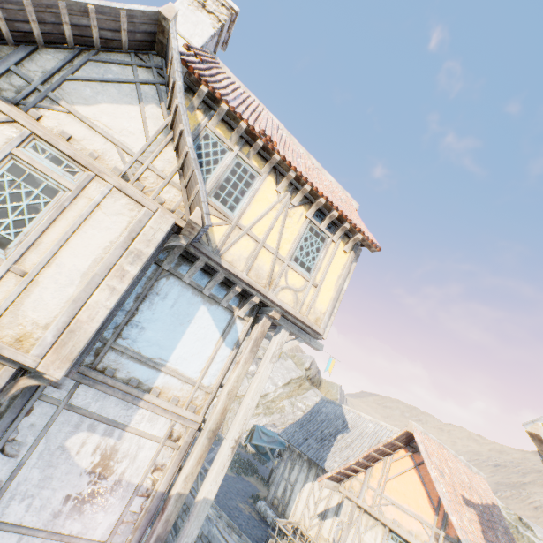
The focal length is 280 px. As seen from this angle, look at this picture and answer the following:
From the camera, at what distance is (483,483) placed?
12782 millimetres

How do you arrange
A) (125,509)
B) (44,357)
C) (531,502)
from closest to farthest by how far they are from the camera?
(44,357)
(125,509)
(531,502)

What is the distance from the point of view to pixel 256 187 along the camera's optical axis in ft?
21.9

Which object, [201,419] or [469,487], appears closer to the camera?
[201,419]

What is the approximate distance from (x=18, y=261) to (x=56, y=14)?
12.7 ft

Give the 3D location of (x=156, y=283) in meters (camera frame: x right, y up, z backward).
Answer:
(-2.41, -0.26, -5.92)

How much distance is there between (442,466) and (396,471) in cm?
145

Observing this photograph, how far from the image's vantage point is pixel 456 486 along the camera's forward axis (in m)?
9.36

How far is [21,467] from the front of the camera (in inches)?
179

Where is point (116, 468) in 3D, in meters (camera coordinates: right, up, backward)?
(-2.88, -3.67, -5.24)

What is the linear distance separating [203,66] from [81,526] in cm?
947

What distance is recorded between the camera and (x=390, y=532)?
881 centimetres

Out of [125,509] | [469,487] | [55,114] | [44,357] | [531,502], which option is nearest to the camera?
[44,357]

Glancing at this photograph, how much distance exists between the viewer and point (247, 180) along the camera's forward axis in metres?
6.62

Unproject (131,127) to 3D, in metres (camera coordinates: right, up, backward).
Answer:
(-2.57, 2.66, -5.22)

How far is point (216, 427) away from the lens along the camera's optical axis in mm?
6054

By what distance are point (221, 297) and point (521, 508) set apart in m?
102

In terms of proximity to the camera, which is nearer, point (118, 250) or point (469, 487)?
point (118, 250)

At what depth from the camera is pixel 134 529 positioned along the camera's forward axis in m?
5.26

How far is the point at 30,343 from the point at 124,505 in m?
3.64

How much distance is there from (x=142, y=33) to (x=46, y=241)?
13.5 feet

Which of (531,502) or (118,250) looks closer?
(118,250)

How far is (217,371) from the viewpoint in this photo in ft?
21.0
